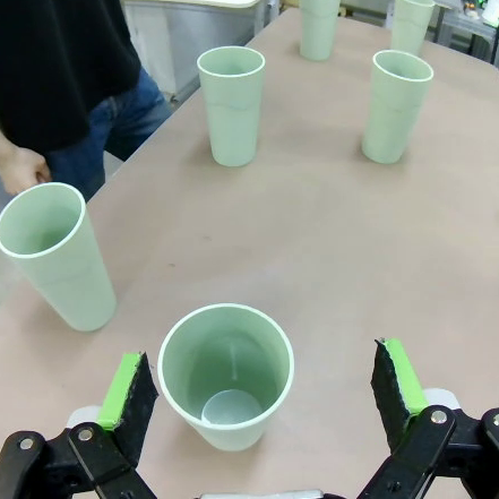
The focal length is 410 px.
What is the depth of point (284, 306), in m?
0.461
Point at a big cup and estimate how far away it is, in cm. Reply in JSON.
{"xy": [225, 100], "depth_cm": 50.3}
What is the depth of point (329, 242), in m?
0.516
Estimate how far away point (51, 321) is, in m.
0.449
